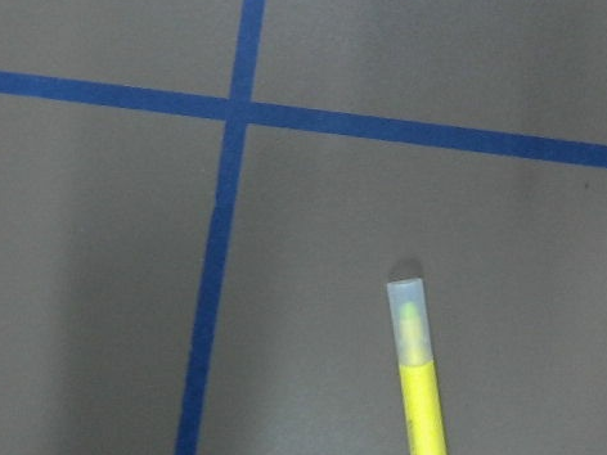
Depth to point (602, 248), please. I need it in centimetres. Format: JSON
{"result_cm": 26}

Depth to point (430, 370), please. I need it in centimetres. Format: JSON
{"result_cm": 26}

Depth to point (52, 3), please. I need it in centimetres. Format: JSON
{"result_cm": 28}

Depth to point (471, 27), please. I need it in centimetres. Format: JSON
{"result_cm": 26}

